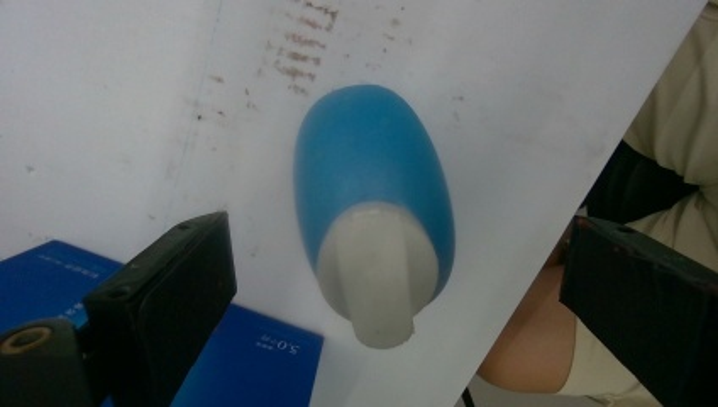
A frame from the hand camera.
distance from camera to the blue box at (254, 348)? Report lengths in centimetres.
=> 29.6 centimetres
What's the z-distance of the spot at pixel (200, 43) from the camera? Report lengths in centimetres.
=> 27.5 centimetres
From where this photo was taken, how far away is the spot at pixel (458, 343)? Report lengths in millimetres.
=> 348 millimetres
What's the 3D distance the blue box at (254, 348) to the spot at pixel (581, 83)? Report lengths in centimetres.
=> 33.2 centimetres
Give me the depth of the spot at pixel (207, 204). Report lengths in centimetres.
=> 30.9 centimetres
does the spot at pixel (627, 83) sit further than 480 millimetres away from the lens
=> No
